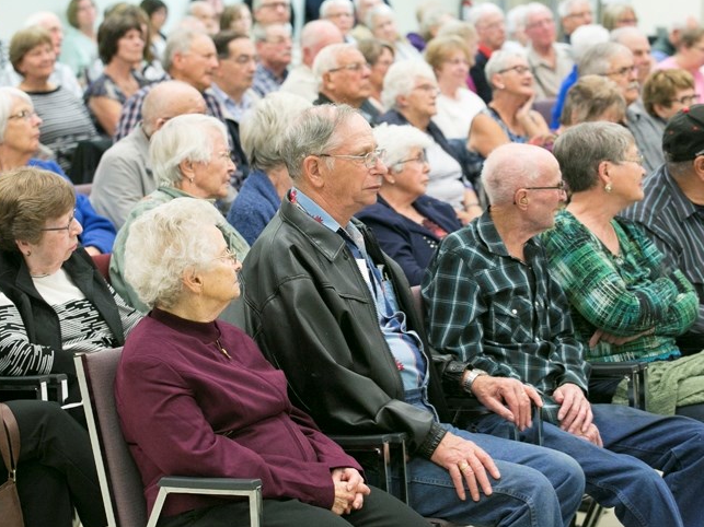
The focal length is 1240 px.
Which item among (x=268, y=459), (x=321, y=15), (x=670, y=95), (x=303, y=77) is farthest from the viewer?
(x=321, y=15)

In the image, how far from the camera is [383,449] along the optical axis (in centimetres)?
269

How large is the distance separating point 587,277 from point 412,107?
7.76 ft

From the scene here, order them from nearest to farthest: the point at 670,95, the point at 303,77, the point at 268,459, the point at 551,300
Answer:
the point at 268,459, the point at 551,300, the point at 670,95, the point at 303,77

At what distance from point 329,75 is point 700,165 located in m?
2.29

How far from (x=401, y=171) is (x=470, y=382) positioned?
138cm

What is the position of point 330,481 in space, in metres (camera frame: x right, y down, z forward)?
(-0.04, 0.44, 2.52)

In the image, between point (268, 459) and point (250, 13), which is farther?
point (250, 13)

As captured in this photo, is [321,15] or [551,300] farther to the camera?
[321,15]

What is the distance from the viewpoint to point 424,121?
5729 millimetres

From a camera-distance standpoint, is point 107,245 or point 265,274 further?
point 107,245

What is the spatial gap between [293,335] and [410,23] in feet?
31.8

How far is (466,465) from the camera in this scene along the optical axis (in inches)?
108

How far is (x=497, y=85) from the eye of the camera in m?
6.45

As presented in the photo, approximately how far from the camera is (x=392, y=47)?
24.3ft

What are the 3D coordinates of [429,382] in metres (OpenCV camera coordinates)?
(0.19, 0.30, 3.09)

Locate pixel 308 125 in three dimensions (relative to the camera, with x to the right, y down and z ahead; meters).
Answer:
(-0.11, -0.34, 3.05)

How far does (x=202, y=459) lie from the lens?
7.79ft

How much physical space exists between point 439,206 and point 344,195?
1776 millimetres

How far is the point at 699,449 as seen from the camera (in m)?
3.20

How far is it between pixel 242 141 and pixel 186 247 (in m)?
1.50

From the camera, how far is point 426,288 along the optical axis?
3.28 metres

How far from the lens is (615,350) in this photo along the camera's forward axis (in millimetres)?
3556
